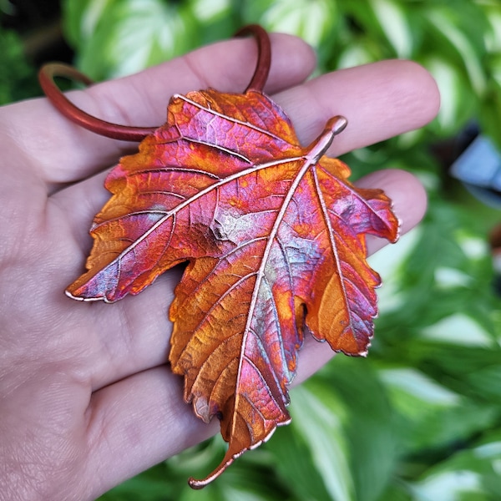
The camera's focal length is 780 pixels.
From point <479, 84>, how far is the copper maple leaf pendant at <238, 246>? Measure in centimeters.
about 10.3 cm
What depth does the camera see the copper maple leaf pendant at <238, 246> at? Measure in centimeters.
about 16.0 cm
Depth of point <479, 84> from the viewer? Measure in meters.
about 0.222 m
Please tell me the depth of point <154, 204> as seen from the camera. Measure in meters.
about 0.158 m
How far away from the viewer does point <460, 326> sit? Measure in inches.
about 8.5 in
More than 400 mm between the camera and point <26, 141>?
no
